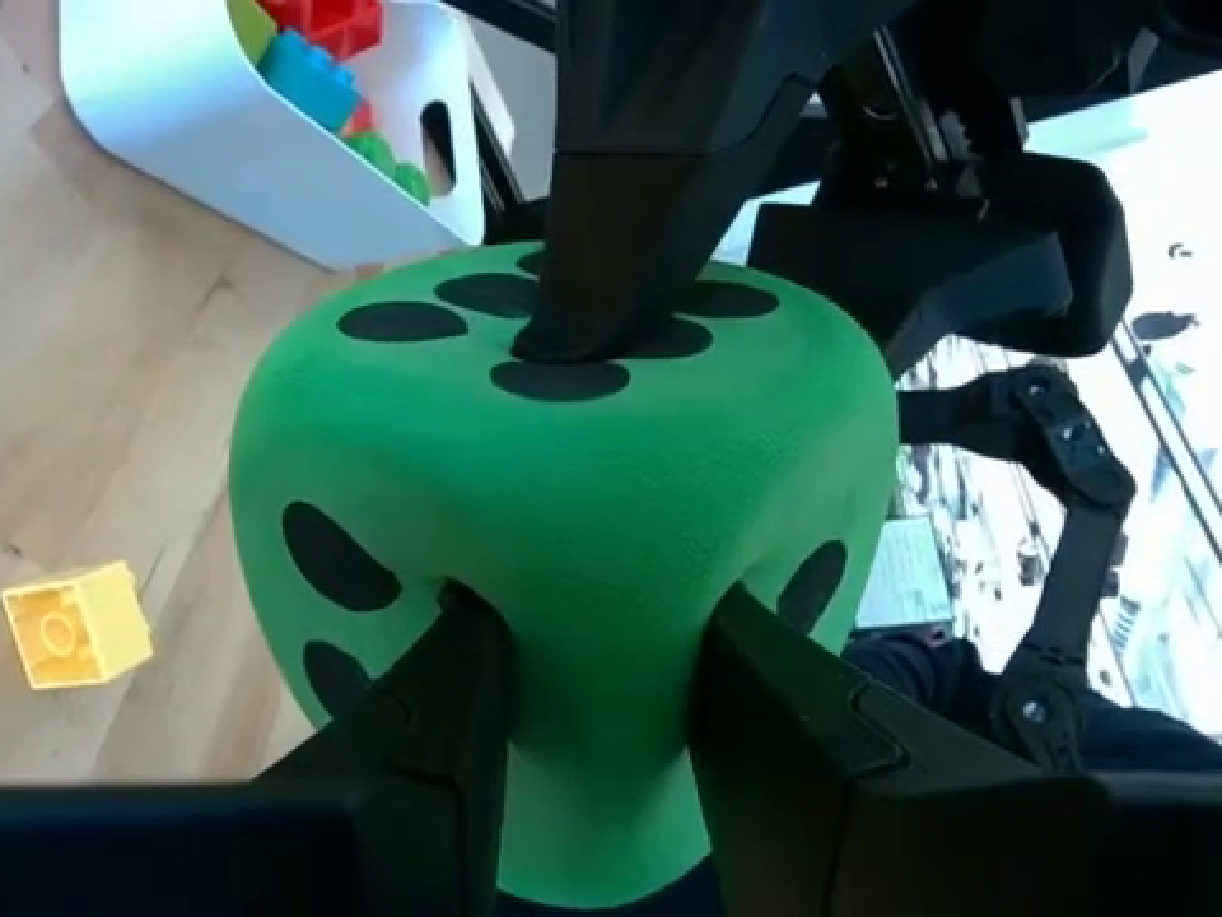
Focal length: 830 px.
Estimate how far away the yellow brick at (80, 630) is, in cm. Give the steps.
Actual span ≈ 3.3 cm
Opposite edges: (65, 577), (95, 683)
Span in the image = √((95 - 65)² + (683 - 577)²) = 110 px
Depth = focal length · actual span / span in the image = 830 · 3.3 / 110 = 24.9 cm
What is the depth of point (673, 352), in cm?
10.8
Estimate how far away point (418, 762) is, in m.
0.06
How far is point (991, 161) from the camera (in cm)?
15.5
